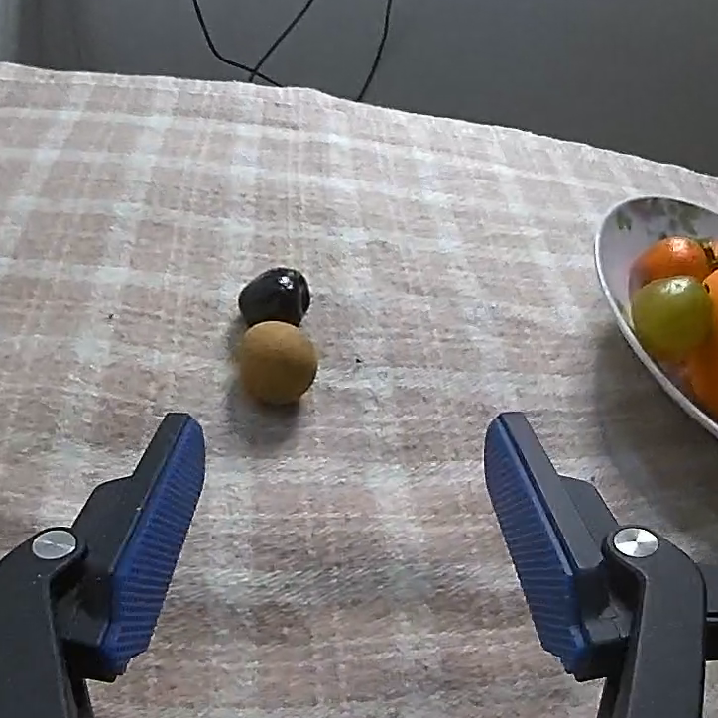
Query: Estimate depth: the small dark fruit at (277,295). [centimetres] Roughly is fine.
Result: 21
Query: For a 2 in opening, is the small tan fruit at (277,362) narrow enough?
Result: yes
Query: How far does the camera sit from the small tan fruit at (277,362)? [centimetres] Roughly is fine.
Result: 19
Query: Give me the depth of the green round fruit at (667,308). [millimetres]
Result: 201
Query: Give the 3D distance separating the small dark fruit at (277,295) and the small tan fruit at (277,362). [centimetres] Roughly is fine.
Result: 3
